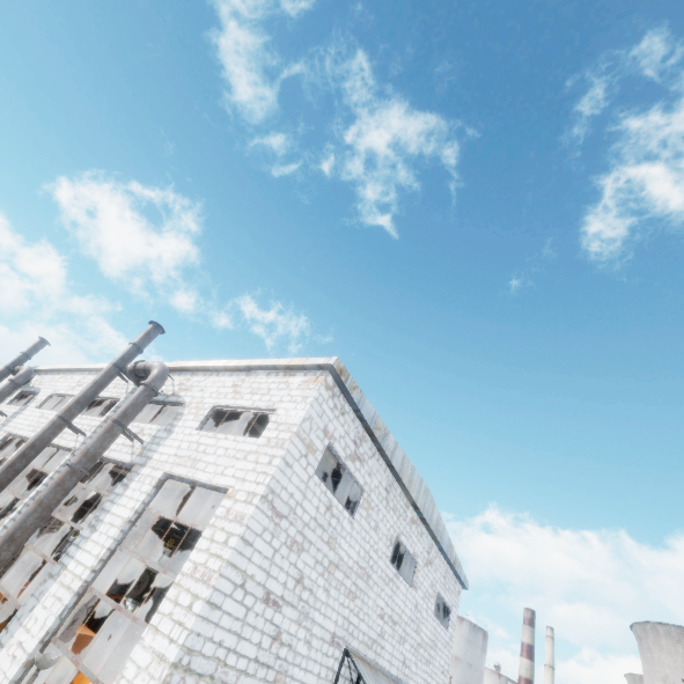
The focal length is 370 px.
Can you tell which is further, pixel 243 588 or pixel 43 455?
pixel 43 455

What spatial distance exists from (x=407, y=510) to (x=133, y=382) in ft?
41.8

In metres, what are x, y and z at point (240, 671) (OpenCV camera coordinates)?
(-2.23, 7.22, 7.93)

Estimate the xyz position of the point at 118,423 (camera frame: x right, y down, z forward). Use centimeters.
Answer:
(-728, 268, 1192)

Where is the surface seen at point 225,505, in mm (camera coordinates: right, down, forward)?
(-2863, 4015, 8945)

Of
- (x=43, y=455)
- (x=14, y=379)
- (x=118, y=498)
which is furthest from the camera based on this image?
(x=14, y=379)

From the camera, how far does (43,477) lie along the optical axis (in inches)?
1919

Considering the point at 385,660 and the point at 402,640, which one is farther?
the point at 402,640

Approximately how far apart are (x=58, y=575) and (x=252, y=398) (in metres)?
6.65

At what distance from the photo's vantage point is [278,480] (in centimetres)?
923

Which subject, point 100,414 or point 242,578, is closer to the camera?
point 242,578

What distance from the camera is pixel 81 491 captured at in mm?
13541

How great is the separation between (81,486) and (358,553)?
9.68 meters

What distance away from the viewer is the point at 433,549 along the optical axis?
59.1 feet

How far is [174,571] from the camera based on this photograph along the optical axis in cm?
3015

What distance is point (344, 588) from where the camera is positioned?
11.4 m

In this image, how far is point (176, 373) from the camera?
15.4m

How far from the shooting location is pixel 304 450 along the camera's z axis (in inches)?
400

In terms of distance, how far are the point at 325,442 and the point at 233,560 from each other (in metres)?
3.99

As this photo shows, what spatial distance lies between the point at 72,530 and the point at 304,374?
43.8m

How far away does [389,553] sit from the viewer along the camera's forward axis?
46.2 ft

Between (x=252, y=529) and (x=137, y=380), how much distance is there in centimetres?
972

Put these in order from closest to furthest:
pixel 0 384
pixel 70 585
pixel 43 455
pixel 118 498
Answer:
pixel 70 585
pixel 118 498
pixel 43 455
pixel 0 384
